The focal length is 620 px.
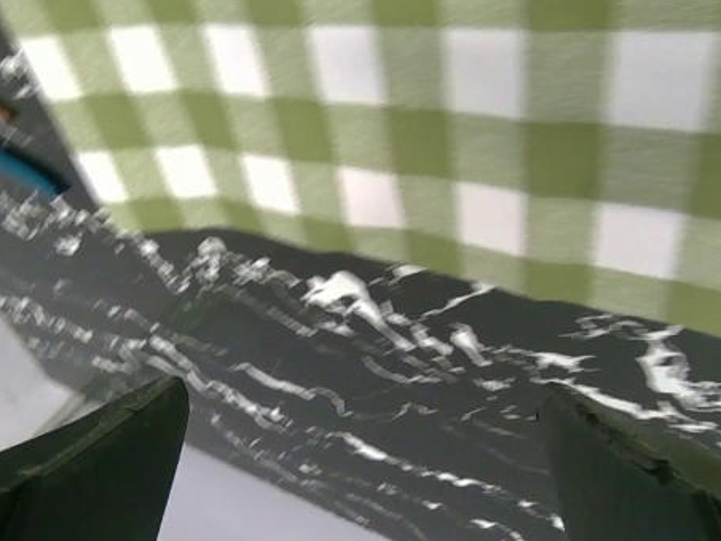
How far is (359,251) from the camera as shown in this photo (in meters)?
0.26

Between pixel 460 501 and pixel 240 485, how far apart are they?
0.26 metres

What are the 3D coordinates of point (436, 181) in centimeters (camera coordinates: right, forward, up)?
(2.6, 21.6, 3.0)

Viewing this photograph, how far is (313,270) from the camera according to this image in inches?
11.33

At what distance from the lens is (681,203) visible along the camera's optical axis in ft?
0.58

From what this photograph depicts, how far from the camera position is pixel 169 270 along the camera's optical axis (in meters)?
0.36

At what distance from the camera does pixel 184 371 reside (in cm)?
43.9

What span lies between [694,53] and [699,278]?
2.69 inches

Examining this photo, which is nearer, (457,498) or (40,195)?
(457,498)

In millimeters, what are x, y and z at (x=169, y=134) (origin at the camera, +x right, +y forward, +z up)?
(-82, 271, 58)

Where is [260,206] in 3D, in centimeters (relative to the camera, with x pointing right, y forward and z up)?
(-4.3, 27.3, 2.7)

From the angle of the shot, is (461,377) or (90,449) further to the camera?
(461,377)

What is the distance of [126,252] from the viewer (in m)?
0.37

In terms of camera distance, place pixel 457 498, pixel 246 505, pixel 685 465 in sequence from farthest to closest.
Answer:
pixel 246 505, pixel 457 498, pixel 685 465

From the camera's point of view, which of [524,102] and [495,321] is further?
[495,321]

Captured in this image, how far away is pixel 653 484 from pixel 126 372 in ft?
1.56

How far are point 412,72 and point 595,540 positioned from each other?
5.60 inches

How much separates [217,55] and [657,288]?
6.82 inches

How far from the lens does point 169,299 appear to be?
380mm

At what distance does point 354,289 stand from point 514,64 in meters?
0.13

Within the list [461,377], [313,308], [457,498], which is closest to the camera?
[461,377]

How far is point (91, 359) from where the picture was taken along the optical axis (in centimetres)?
52.5

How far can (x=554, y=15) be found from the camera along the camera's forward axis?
16.5 cm
